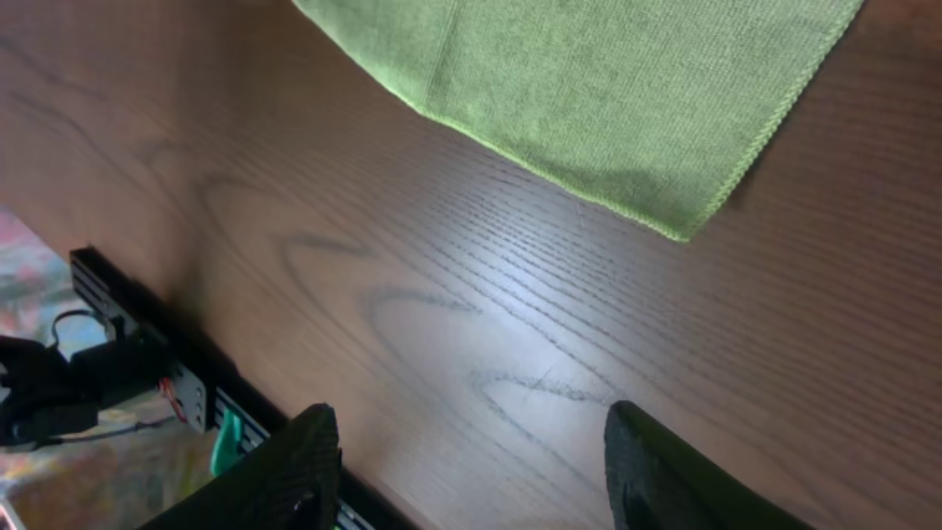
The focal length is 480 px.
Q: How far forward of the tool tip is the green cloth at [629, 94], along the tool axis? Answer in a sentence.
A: Depth-wise, along the approach, the green cloth at [629, 94] lies in front of the fingers by 15.8 cm.
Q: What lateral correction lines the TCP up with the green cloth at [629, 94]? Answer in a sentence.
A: Laterally, the green cloth at [629, 94] lies away from the gripper tips by 7.3 cm right.
